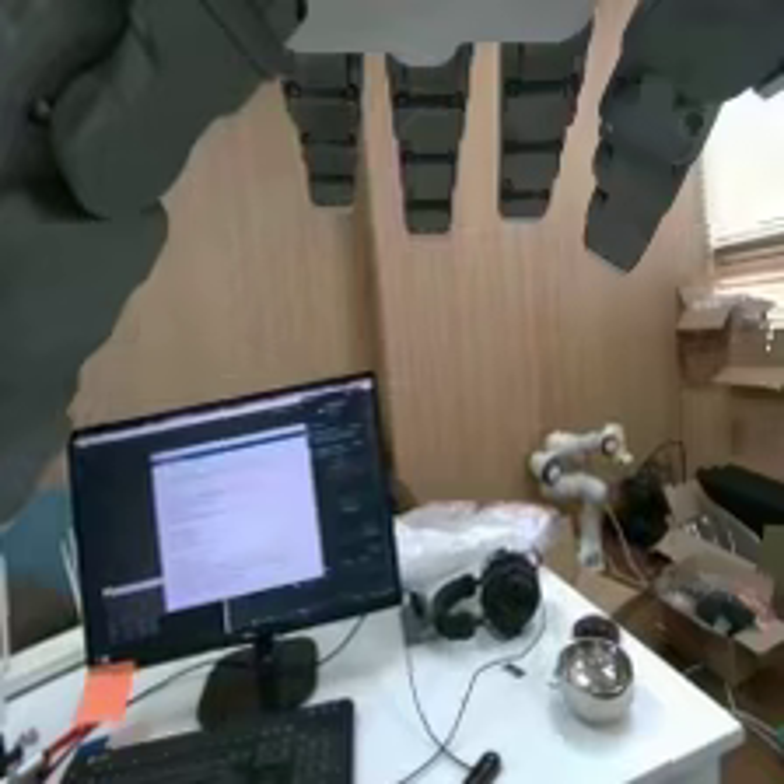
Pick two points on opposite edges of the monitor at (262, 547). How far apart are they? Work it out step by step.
Physical size ≈ 53.6 cm
Edges: (81, 570), (390, 532)
Size in pixels = √((390 - 81)² + (570 - 532)²) = 311 px
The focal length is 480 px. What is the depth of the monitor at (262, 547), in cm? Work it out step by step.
Depth = focal length · physical size / size in pixels = 480 · 53.6 / 311 = 82.7 cm
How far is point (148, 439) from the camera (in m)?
0.838
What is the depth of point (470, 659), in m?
0.853
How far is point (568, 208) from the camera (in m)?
2.891
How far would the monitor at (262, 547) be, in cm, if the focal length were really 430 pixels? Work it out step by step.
Depth = focal length · physical size / size in pixels = 430 · 53.6 / 311 = 74.1 cm
